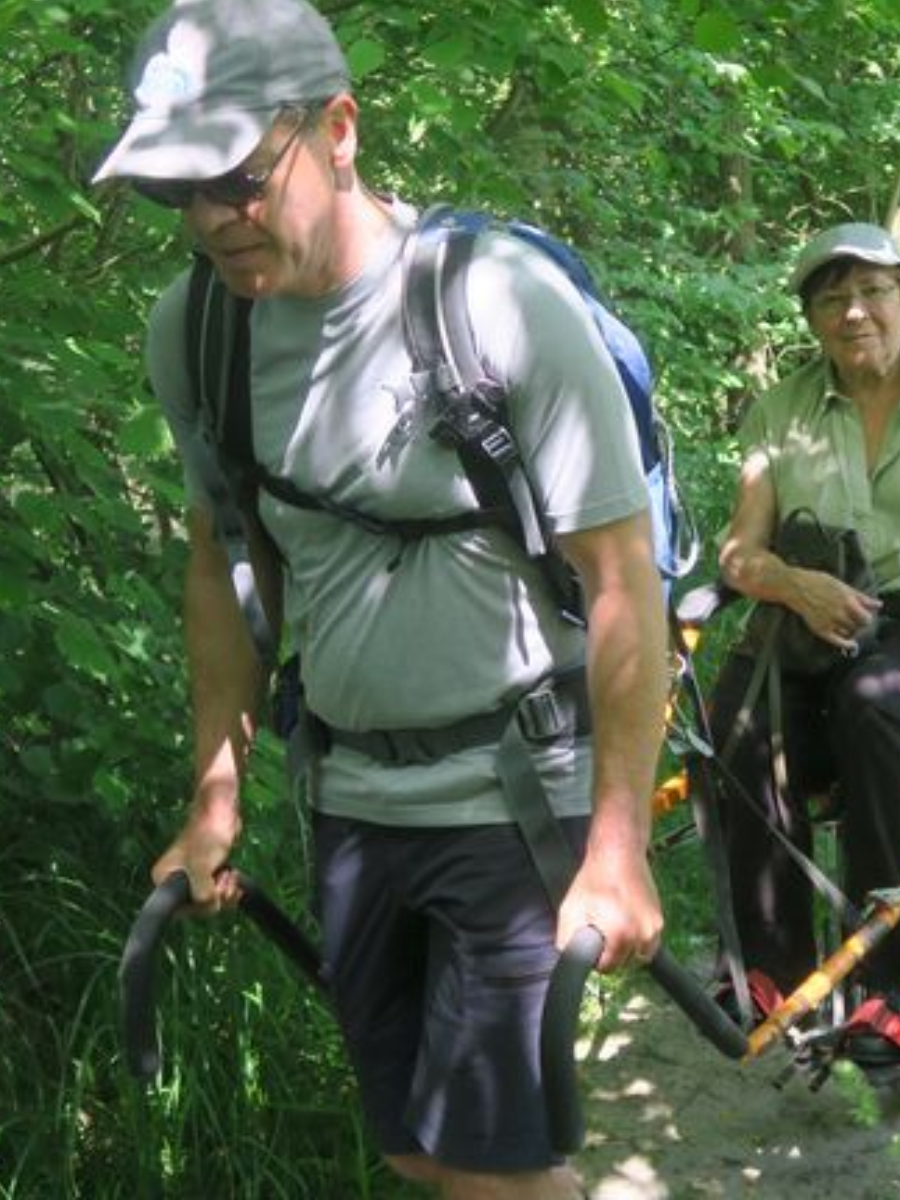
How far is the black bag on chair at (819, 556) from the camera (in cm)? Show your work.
Edge pixels: (809, 513), (809, 676)
True size ≈ 34.9 cm
Apparent size = 676 - 513 = 163 px
Focal length ≈ 1880 px
Depth = focal length · true size / apparent size = 1880 · 34.9 / 163 = 402.5 cm
